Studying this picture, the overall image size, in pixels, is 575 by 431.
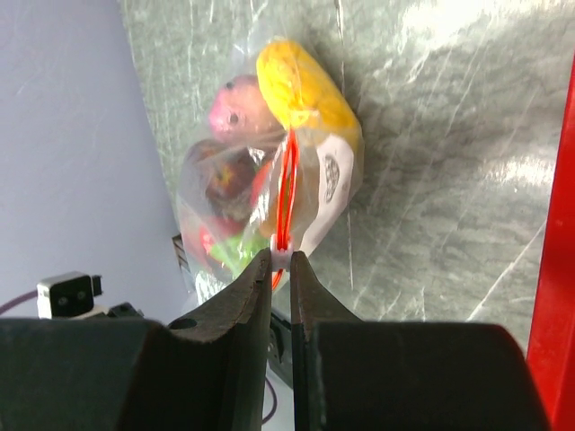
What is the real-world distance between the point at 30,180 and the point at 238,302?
0.674m

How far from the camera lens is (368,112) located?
0.848ft

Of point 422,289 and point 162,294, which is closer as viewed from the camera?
point 422,289

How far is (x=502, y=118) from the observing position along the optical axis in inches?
7.49

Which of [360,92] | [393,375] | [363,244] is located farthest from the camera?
[363,244]

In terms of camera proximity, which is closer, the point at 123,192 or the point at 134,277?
the point at 123,192

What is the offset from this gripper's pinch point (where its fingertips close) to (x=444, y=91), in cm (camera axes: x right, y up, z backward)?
(9.5, 9.2, -6.0)

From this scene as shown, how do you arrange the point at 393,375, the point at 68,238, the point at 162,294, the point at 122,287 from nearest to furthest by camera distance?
the point at 393,375
the point at 68,238
the point at 122,287
the point at 162,294

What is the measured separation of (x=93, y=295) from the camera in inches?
14.61

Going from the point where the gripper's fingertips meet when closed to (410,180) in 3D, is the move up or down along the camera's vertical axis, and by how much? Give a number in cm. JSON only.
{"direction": "up", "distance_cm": 4.2}

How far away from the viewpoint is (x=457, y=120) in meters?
0.210

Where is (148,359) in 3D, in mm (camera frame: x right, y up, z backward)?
(-14, -14, -33)

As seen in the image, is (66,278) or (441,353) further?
(66,278)

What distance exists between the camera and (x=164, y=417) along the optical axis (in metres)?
0.037

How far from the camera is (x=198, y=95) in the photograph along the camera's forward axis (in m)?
0.464

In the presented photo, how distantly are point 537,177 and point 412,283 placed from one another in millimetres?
127

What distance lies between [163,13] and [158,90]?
0.134m

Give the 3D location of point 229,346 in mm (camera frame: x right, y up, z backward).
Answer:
(-10, -20, -53)

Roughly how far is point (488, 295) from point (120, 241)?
0.682m

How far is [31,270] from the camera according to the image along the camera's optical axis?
24.85 inches

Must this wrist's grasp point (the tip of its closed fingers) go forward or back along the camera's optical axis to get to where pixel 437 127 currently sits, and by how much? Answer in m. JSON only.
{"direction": "forward", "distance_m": 0.072}

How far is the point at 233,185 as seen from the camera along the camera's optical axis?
294mm

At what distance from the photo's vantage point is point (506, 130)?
191mm

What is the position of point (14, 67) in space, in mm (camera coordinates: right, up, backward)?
(-438, 229, -547)

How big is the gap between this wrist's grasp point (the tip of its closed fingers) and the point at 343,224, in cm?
18.2

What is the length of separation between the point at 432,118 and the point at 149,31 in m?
0.472

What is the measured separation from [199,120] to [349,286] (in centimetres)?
30.9
